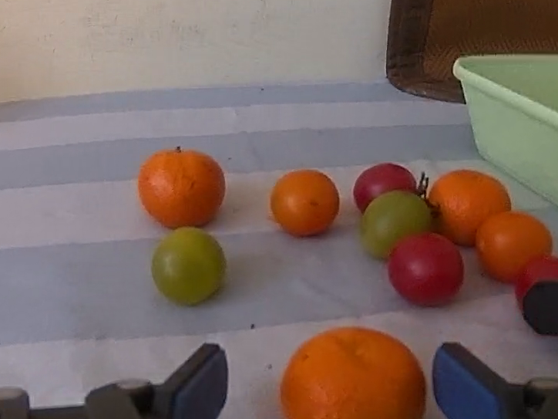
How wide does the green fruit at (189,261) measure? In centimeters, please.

2.7 centimeters

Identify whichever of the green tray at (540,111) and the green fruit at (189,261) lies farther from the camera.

the green tray

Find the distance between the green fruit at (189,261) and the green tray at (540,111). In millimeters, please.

182 millimeters

